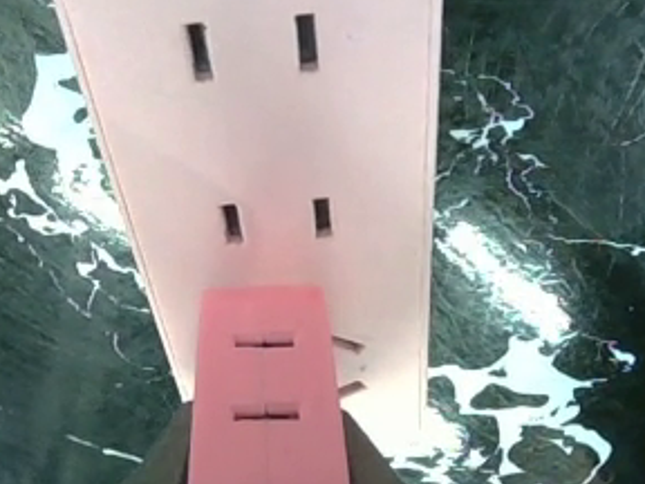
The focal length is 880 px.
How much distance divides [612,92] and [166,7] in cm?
7.8

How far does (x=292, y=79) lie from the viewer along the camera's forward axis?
4.24 inches

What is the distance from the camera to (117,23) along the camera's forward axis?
0.101 meters

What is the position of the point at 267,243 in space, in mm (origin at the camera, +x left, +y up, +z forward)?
(8, 0, 125)

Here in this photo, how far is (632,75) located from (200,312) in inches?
3.04

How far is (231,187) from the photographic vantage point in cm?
11.8

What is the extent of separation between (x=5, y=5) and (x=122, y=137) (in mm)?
36

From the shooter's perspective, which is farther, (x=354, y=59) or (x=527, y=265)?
(x=527, y=265)

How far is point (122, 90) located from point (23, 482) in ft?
0.514

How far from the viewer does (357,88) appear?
0.109 m

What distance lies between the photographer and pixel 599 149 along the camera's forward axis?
0.152 metres

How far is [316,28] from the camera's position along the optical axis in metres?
0.103

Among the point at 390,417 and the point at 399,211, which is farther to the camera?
the point at 390,417

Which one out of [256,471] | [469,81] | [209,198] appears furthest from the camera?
[469,81]

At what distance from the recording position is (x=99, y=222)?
6.36 inches

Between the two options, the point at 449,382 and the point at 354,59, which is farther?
the point at 449,382

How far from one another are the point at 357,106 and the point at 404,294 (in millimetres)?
35

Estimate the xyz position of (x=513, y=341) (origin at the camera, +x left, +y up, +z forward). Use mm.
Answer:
(-41, -21, 189)

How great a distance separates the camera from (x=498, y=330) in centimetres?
18.6

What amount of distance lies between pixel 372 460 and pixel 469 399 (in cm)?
9.4

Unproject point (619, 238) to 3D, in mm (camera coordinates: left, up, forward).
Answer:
(-55, 0, 167)

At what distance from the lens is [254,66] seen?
106 millimetres

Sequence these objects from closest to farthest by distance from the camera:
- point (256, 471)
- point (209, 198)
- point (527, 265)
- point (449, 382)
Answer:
point (256, 471)
point (209, 198)
point (527, 265)
point (449, 382)
